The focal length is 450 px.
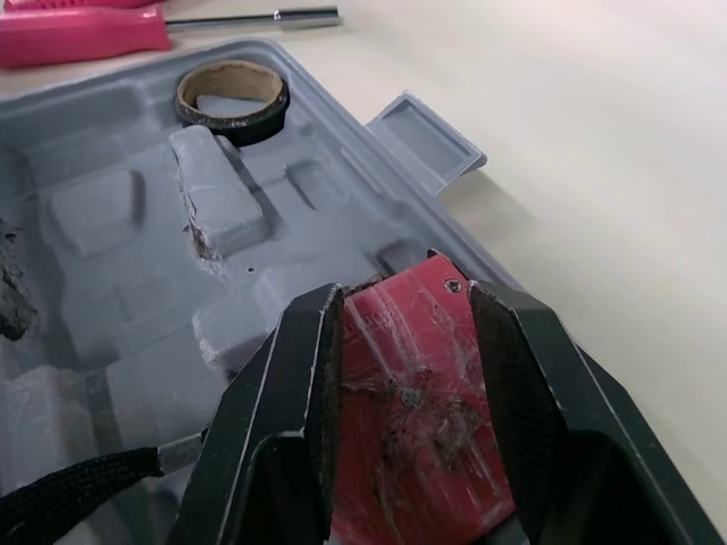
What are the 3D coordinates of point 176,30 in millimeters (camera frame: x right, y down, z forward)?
(-91, -118, 215)

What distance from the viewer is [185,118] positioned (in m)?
0.157

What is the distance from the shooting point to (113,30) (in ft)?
0.656

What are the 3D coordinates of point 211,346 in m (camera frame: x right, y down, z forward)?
(-0.036, 0.018, 0.106)

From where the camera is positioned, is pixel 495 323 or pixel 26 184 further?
pixel 26 184

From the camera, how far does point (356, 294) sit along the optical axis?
0.107 metres

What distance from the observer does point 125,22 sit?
20.0 cm

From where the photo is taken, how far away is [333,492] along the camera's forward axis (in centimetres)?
7.1

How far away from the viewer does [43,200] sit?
137 mm

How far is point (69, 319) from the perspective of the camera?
113mm

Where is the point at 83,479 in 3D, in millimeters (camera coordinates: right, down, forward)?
(-51, 38, 80)

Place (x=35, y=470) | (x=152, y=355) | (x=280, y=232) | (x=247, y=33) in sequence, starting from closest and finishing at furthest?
(x=35, y=470) < (x=152, y=355) < (x=280, y=232) < (x=247, y=33)

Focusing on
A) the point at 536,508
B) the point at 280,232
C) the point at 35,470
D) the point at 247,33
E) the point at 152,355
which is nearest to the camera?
the point at 536,508

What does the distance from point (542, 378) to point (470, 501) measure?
0.035 meters

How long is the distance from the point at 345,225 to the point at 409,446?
0.227ft

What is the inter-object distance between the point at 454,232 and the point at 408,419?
54 mm

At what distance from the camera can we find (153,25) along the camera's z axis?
20.2cm

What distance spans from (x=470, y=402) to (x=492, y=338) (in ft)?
0.060

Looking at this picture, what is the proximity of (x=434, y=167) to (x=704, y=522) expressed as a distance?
0.108 meters

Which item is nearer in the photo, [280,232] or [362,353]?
[362,353]

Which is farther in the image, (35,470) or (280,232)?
(280,232)

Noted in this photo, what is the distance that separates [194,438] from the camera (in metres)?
0.094

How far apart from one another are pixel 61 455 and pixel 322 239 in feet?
0.262
